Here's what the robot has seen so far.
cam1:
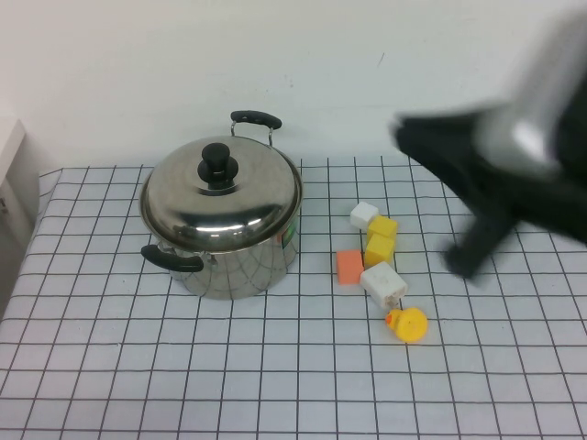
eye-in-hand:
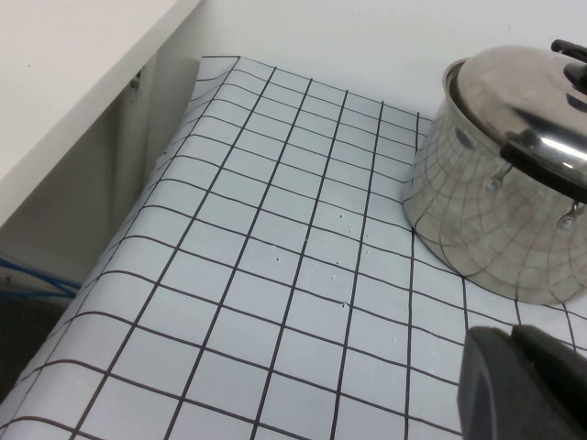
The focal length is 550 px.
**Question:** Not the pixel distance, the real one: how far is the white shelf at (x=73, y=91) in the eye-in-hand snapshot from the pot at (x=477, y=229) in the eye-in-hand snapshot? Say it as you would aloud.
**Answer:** thirty-eight centimetres

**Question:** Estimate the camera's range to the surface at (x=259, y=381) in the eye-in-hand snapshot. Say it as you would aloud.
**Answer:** forty centimetres

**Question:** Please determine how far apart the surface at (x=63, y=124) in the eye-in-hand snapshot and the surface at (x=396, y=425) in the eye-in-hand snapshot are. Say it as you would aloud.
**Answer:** thirty-five centimetres

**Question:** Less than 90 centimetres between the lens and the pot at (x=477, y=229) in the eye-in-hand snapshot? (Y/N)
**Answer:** Y

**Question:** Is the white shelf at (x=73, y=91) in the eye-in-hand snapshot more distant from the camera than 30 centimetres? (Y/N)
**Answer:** Y

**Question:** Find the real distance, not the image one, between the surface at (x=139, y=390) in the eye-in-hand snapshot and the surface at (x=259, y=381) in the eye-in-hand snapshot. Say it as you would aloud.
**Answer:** eight centimetres

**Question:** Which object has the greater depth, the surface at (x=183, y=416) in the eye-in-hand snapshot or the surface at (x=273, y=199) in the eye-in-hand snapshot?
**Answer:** the surface at (x=273, y=199) in the eye-in-hand snapshot

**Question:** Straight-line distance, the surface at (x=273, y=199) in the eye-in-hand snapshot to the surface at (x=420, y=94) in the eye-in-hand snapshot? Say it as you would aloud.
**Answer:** twenty-nine centimetres

